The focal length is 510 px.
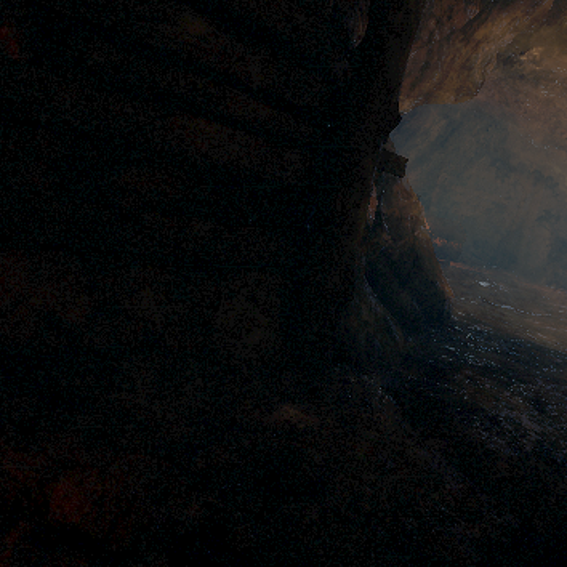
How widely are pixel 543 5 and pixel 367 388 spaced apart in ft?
21.5

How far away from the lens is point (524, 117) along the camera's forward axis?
504 inches

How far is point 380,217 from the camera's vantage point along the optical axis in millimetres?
5858

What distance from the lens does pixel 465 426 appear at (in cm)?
330

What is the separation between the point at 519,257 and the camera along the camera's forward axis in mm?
17594

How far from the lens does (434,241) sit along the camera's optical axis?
15407 mm

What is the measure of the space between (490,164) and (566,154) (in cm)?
368

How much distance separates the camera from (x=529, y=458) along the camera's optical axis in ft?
10.1

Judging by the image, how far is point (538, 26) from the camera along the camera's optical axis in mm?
7902

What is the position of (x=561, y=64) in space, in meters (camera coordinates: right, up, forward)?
(5.09, 3.99, 8.55)

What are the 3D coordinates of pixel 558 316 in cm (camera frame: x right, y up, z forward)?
(538, -64, 935)

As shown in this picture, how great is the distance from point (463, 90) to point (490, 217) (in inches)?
437

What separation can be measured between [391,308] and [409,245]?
1199mm

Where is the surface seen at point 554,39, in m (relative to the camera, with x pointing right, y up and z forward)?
(4.67, 4.18, 8.01)

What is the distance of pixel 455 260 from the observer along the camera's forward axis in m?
16.0

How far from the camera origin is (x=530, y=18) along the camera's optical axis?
706 cm
